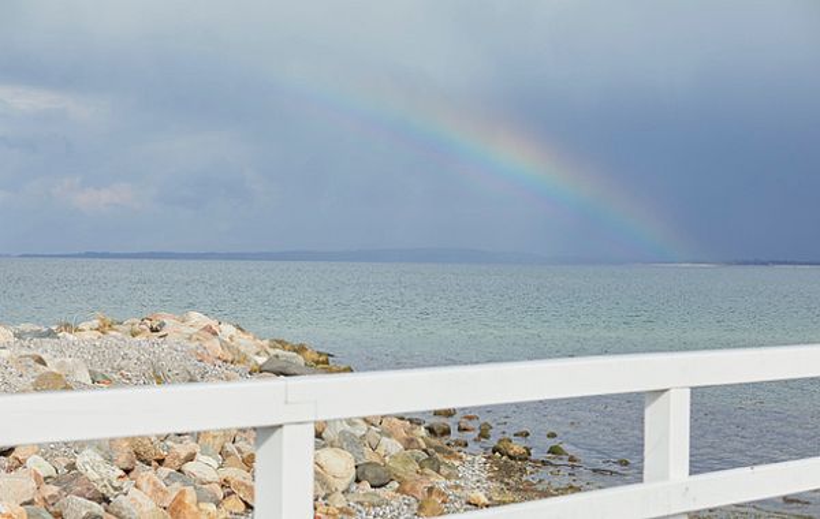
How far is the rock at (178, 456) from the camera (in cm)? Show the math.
Edge pixels: (162, 465), (196, 444)
True span ≈ 35.9 cm
Apparent span = √((196 - 162)² + (465 - 444)²) = 40 px
Focal length ≈ 1120 px
Distance from the camera = focal length · true span / apparent span = 1120 · 35.9 / 40 = 1005.2 cm
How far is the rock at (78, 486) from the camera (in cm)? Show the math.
Edge pixels: (60, 475), (101, 502)
True span ≈ 36.0 cm
Apparent span = √((101 - 60)² + (502 - 475)²) = 49 px
Distance from the camera = focal length · true span / apparent span = 1120 · 36.0 / 49 = 822.9 cm
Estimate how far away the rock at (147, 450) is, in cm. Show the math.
Edge pixels: (132, 450), (165, 450)
True span ≈ 28.6 cm
Apparent span = 165 - 132 = 33 px
Distance from the camera = focal length · true span / apparent span = 1120 · 28.6 / 33 = 970.7 cm
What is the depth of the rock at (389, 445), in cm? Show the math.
Edge pixels: (375, 448), (404, 448)
True span ≈ 37.8 cm
Apparent span = 404 - 375 = 29 px
Distance from the camera = focal length · true span / apparent span = 1120 · 37.8 / 29 = 1459.9 cm
